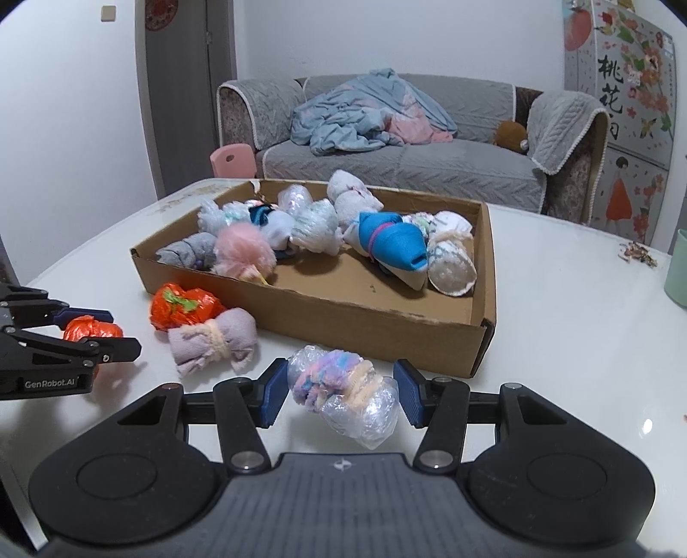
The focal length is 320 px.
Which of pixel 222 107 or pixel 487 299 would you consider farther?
pixel 222 107

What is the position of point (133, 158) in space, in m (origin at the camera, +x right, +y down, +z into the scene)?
(-0.989, -0.645, 1.181)

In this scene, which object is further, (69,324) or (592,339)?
(592,339)

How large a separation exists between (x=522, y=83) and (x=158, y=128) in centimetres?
238.2

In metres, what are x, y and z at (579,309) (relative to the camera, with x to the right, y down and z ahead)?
(0.232, 0.015, 0.247)

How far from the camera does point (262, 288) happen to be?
8.27 inches

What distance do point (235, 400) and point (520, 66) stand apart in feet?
6.357

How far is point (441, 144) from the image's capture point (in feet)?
4.031

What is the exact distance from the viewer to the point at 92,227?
3.472 feet

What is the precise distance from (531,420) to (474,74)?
6.082 feet

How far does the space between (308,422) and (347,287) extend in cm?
13.3

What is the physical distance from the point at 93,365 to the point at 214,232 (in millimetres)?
215

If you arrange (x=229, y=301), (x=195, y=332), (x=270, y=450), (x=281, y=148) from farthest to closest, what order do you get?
1. (x=281, y=148)
2. (x=229, y=301)
3. (x=195, y=332)
4. (x=270, y=450)

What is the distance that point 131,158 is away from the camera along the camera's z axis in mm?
1165

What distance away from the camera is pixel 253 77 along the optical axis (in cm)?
171.2

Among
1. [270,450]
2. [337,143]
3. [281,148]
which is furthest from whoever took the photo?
[281,148]

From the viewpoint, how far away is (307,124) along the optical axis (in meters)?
1.298

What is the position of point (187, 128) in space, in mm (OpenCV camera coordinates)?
(-1085, -1166, 1838)

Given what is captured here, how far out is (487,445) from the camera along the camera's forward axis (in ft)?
0.504

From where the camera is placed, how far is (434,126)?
1.358m

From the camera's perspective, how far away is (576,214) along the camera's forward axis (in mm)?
961

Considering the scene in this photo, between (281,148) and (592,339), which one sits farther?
(281,148)

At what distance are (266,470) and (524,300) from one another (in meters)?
0.281
